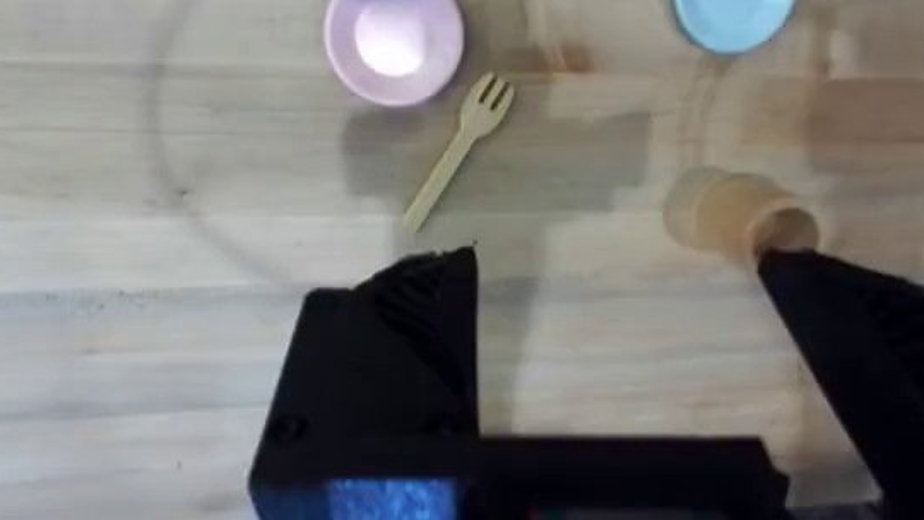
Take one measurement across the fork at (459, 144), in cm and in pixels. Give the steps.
True size ≈ 11.2 cm
Opposite edges: (406, 225), (505, 77)
Size in the image = √((505 − 406)² + (225 − 77)²) = 178 px
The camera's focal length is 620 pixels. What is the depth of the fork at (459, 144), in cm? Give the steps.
Distance = focal length × true size / size in the image = 620 × 11.2 / 178 = 39.0 cm
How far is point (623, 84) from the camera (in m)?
0.398
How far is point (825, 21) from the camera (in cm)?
40.6
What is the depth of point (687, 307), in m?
0.451
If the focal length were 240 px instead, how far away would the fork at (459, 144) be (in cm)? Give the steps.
Distance = focal length × true size / size in the image = 240 × 11.2 / 178 = 15.1 cm
